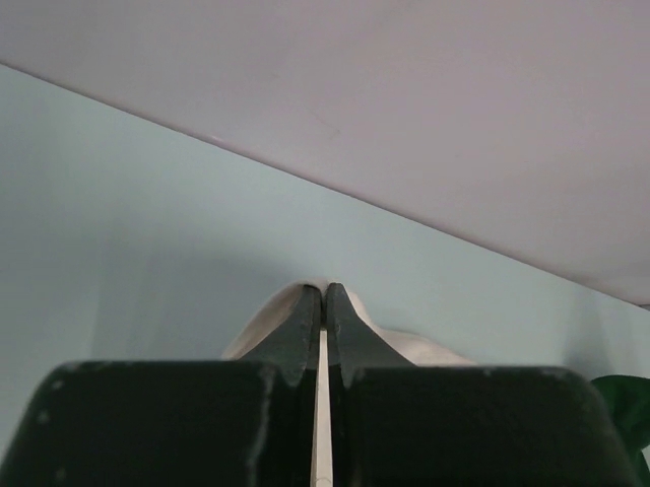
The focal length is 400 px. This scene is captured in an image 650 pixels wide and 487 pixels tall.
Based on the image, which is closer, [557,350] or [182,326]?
[182,326]

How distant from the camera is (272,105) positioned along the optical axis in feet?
0.551

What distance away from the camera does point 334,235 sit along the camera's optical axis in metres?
0.232

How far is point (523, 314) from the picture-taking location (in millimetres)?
366

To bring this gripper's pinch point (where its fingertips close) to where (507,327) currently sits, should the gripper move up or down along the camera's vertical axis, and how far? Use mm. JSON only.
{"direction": "down", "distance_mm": 52}

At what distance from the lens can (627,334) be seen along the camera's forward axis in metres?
0.557

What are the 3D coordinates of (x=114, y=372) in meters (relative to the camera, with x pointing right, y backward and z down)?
(-0.019, -0.034, 0.011)

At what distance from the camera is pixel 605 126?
0.180 meters

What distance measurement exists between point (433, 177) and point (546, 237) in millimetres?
162

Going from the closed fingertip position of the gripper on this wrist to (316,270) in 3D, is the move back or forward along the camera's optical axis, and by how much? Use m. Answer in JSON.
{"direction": "forward", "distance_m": 0.068}

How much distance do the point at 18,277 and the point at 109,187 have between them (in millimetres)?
45

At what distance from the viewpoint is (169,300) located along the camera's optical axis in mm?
162

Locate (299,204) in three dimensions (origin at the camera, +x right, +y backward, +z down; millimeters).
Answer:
(-16, -219, -23)

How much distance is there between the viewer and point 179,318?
163 millimetres

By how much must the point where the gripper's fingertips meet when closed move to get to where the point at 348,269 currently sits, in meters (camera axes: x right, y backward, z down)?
(0.014, -0.084, -0.004)

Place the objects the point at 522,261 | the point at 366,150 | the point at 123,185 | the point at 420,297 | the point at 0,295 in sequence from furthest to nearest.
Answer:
the point at 522,261, the point at 420,297, the point at 366,150, the point at 123,185, the point at 0,295

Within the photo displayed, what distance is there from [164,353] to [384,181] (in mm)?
150

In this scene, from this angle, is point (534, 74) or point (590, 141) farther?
point (590, 141)

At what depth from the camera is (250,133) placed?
188 mm

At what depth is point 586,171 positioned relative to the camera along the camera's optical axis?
222 mm

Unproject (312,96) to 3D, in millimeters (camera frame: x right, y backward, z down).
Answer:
(-7, -163, -62)

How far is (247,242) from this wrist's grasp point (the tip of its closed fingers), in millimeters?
60

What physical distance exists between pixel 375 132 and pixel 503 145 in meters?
0.065

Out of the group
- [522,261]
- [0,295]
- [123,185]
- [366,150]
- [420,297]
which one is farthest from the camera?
[522,261]

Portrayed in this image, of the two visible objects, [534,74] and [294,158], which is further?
[294,158]

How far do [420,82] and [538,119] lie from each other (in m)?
0.062

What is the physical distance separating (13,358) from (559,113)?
0.227 meters
